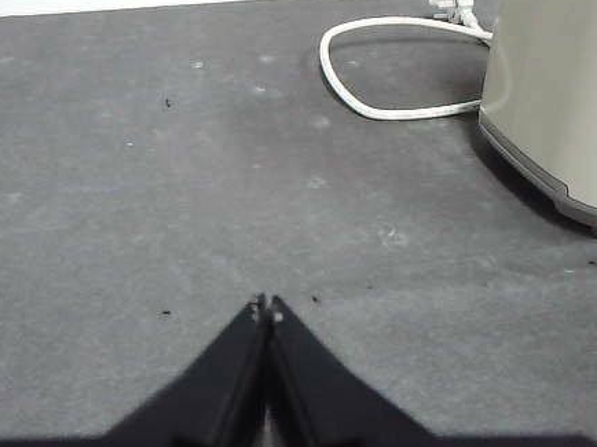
nearer the camera? the surface at (539, 282) or the surface at (216, 40) the surface at (539, 282)
nearer the camera? the surface at (266, 201) or the surface at (83, 374) the surface at (83, 374)
nearer the camera? the surface at (392, 378) or the surface at (483, 156) the surface at (392, 378)
Measure the surface at (483, 156) to the surface at (392, 378), straight line. 209 millimeters
At what distance from the camera does the surface at (32, 85) appear? 531 millimeters
